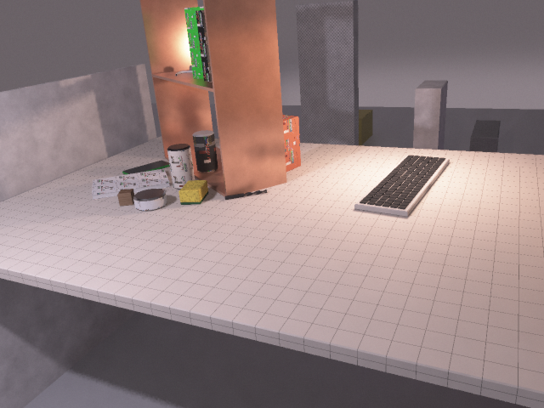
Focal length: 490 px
Judge whether the keyboard @ (403, 185) lies more than 3.2 metres away from the camera. Answer yes or no.
No
Roughly how far is the block @ (126, 197) from the keyboard @ (403, 185) in the actual scene?
0.74 metres
Camera-to-can @ (180, 164) range?
1.38 metres
What's the depth of the block @ (126, 197) in this frame?
1.32 metres
From the camera's point of view, is the surface at (297, 6) or the surface at (405, 182) farther away?
The surface at (297, 6)
